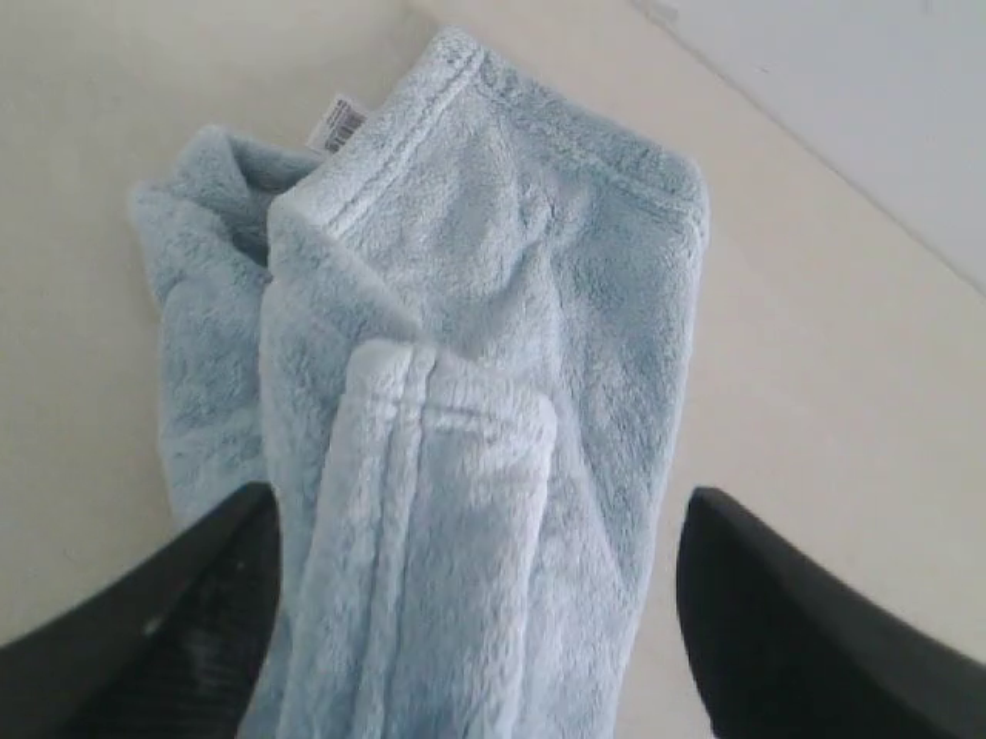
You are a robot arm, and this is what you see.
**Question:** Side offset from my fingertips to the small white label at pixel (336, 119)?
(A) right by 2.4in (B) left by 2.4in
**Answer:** B

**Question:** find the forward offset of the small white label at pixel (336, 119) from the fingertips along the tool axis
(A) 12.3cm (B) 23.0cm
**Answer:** B

